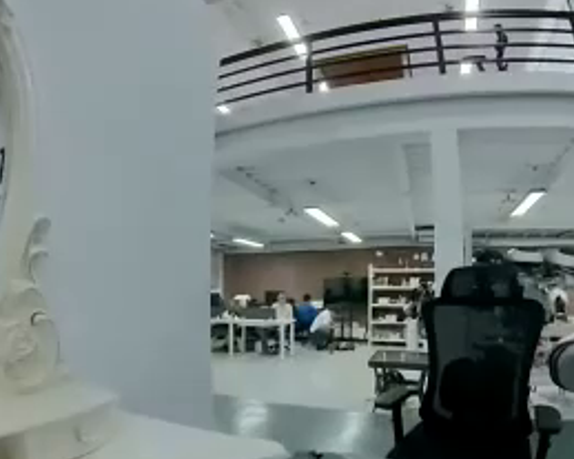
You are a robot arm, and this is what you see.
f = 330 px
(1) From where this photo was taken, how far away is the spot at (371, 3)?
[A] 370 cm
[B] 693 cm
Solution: A
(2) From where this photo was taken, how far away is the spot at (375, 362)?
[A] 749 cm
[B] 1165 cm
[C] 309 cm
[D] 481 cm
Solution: C
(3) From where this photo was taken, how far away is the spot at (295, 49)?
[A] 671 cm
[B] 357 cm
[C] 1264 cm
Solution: B
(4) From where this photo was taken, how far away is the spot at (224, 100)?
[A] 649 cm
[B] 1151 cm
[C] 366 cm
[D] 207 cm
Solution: C
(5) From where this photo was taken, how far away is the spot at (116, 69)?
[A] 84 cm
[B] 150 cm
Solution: A
